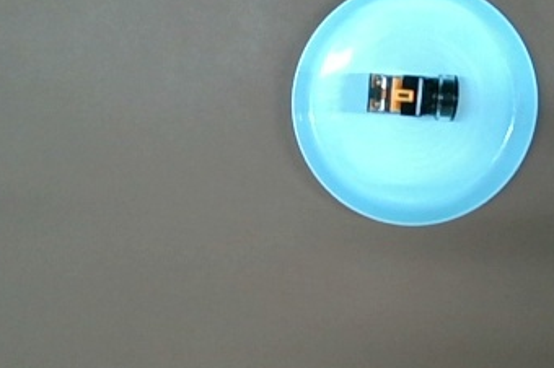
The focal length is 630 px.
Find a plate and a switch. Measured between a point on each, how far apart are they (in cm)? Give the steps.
Plate: at (404, 171), depth ≈ 49.9 cm
Switch: at (414, 96), depth ≈ 45.9 cm
Offset in the image plane ≈ 5.4 cm
Depth offset = 49.9 - 45.9 = 4.0 cm
Straight-line distance = √(offset in the image plane² + depth offset²) = √(5.4² + 4.0²) = 6.7 cm
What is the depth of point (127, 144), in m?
0.51
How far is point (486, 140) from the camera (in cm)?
49.1
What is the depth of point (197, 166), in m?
0.51
